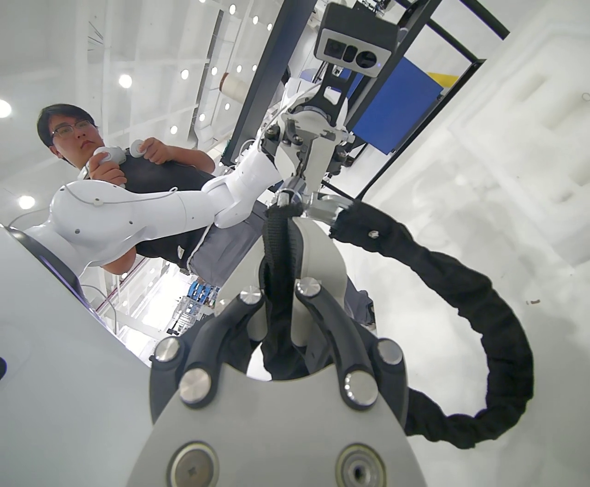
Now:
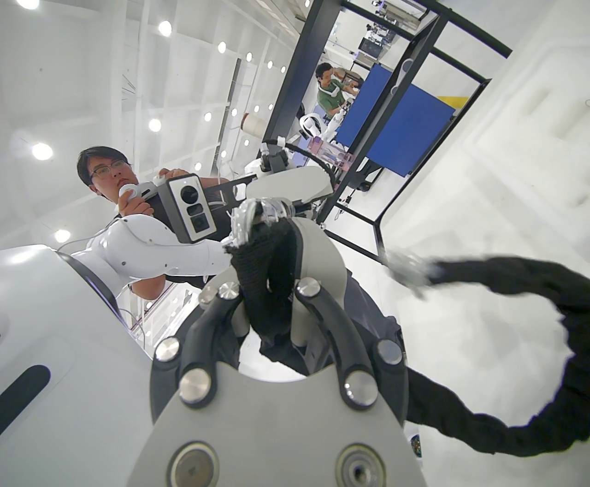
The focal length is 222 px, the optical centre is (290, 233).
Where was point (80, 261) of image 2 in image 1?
[36, 239]
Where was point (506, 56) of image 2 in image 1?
[502, 37]
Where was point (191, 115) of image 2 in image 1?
[166, 71]
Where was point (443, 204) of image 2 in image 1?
[425, 187]
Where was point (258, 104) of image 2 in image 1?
[240, 64]
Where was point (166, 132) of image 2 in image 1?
[138, 89]
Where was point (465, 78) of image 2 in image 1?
[457, 56]
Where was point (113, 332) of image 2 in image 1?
[73, 316]
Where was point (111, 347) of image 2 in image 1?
[72, 332]
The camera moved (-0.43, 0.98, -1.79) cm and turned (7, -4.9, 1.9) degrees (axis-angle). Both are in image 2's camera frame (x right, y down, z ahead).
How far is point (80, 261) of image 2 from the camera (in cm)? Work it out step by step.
Same point in image 1: (36, 239)
Lens distortion: too large to triangulate
Depth by eye: about 30.0 cm
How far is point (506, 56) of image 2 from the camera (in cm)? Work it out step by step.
Same point in image 1: (502, 37)
Lens distortion: too large to triangulate
Depth by eye: about 52.5 cm
